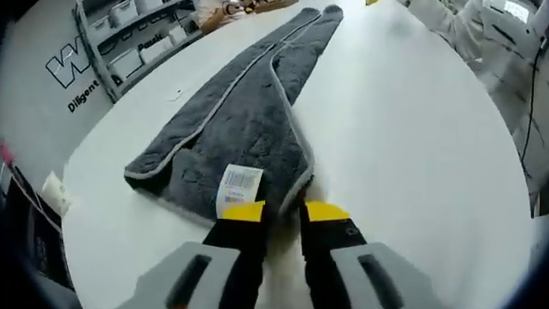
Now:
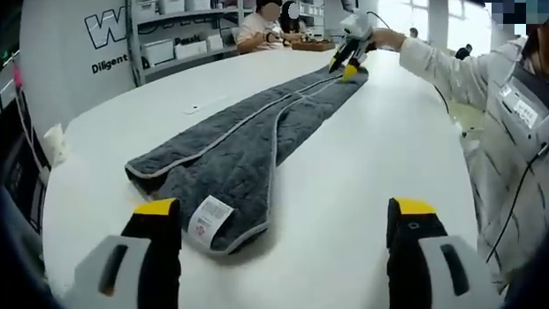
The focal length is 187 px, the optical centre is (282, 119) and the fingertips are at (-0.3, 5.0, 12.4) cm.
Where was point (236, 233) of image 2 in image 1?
[277, 196]
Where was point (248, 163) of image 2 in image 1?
[259, 115]
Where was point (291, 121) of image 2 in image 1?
[285, 66]
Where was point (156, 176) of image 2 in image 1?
[159, 171]
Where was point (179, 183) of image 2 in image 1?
[188, 166]
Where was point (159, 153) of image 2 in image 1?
[155, 145]
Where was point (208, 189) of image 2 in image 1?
[223, 162]
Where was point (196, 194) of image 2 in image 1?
[212, 172]
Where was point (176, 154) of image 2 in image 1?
[174, 138]
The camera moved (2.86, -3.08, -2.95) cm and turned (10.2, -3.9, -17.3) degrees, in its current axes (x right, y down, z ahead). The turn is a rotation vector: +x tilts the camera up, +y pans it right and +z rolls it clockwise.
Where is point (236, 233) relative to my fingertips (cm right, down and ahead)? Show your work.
Match in image 1: (277, 196)
Lens distortion: too large to triangulate
Estimated depth ≈ 15.1 cm
Right of the camera ≈ -4.4 cm
Down from the camera ≈ 10.9 cm
From the fingertips = (right, down, depth) − fingertips = (-4.4, 10.9, 15.1) − (-0.3, 5.0, 12.4) = (-4.1, 5.9, 2.7) cm
Between the fingers? no
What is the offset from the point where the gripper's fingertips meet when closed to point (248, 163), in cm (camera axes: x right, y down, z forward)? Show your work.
Match in image 1: (259, 115)
Lens distortion: small
Without the rotation = (259, 115) rotated by (-10.2, 3.9, 17.3) degrees = (269, 143)
Disparity in x = 269 − 248 = 21 px
Pixels from centre = 269 − 282 = -13 px
Depth = (focal length × move right − pixels from centre × move ahead) / disparity = (187 × 2.86 − (-13) × (-2.95)) / 21 = (534.82 − 38.35) / 21 = 496.47 / 21 = 23.6 cm
Right of the camera ≈ -4.4 cm
Down from the camera ≈ 5.8 cm
From the fingertips = (right, down, depth) − fingertips = (-4.4, 5.8, 23.6) − (-0.3, 5.0, 12.4) = (-4.1, 0.8, 11.2) cm
Between the fingers? no
